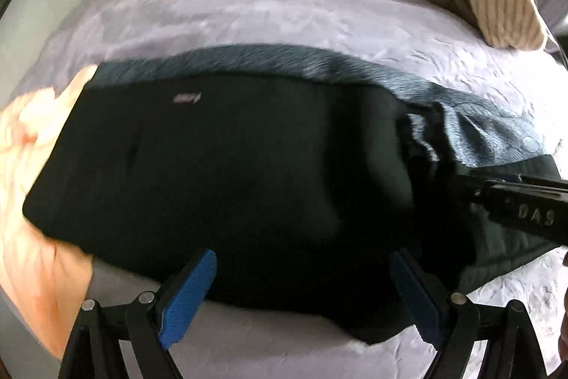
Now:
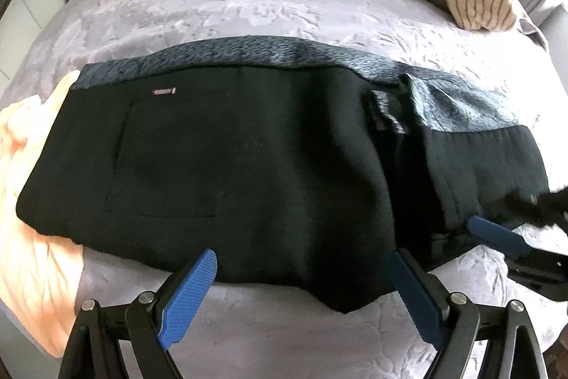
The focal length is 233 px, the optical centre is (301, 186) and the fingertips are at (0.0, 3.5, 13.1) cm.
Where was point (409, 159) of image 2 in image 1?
[440, 190]
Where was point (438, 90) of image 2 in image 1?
[467, 122]
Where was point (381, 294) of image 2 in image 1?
[404, 327]
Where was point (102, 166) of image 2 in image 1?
[115, 171]
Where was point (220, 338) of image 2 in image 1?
[234, 359]
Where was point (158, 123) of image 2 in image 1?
[179, 131]
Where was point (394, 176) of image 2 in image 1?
[424, 206]
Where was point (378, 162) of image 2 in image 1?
[409, 191]
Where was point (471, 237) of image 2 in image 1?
[494, 270]
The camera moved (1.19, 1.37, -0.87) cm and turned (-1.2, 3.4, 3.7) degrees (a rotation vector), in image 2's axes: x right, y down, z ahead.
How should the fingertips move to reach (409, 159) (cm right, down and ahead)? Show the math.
Match in image 1: (440, 190)
Lens distortion: large, but it has little effect on this depth
With the camera's turn undone = (440, 190) rotated by (1.2, -3.4, -3.7) degrees = (422, 177)
Disparity in y = 177 - 159 = 18 px
Pixels from centre = 177 - 186 = -9 px
Depth = (focal length * move down - pixels from centre * move ahead) / disparity = (233 * 1.37 - (-9) * (-0.87)) / 18 = (319.21 - 7.83) / 18 = 311.38 / 18 = 17.3 cm
Right of the camera: about 8.7 cm
Down from the camera: about -2.1 cm
Offset = (right, down, depth) - fingertips = (8.7, -2.1, 17.3) - (0.0, 3.5, 13.1) = (8.7, -5.6, 4.2) cm
Between the fingers? no
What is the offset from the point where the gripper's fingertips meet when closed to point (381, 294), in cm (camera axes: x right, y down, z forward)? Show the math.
Match in image 1: (404, 327)
Lens distortion: too large to triangulate
Depth: about 14.9 cm
Right of the camera: about 5.8 cm
Down from the camera: about 7.9 cm
Offset = (right, down, depth) - fingertips = (5.8, 7.9, 14.9) - (0.0, 3.5, 13.1) = (5.8, 4.4, 1.8) cm
Between the fingers? no
